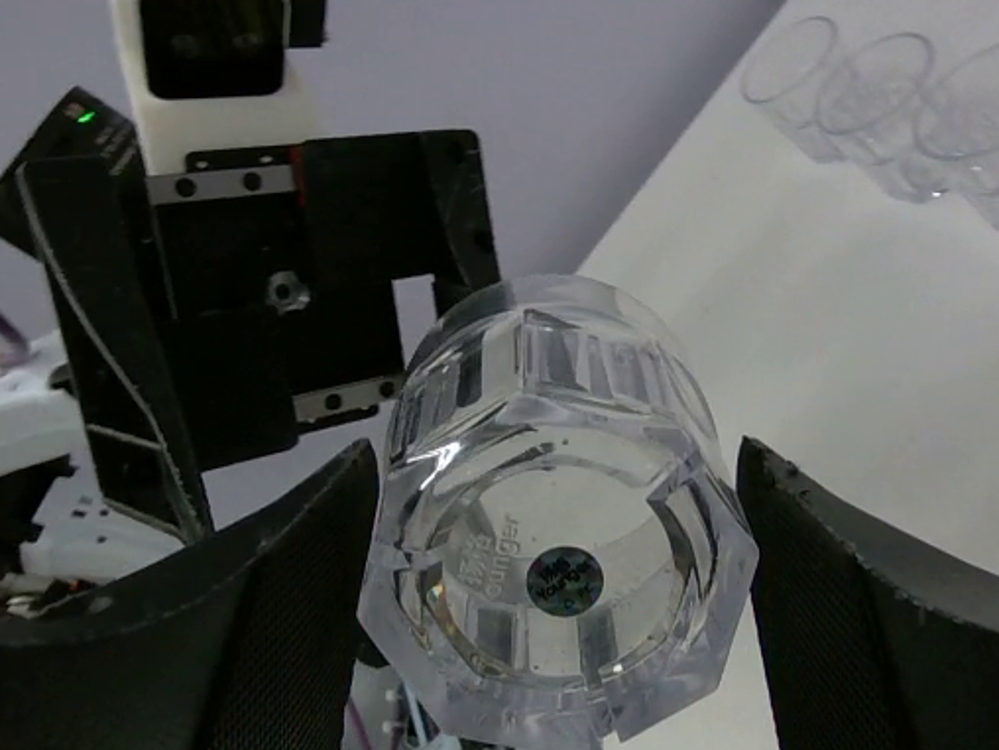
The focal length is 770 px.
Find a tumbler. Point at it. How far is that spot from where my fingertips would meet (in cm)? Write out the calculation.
Where the fingertips would meet: at (558, 460), depth ≈ 14.9 cm
Tumbler: at (563, 548), depth ≈ 13.0 cm
Forward = object depth − fingertip depth = 13.0 − 14.9 = -1.9 cm
Right of the fingertips ≈ 0.1 cm
Down from the fingertips ≈ 1.2 cm
Distance = √(forward² + right² + down²) = √((-1.9)² + 0.1² + 1.2²) = 2.2 cm
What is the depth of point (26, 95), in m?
0.668
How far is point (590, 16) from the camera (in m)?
0.814
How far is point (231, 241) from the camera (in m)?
0.246
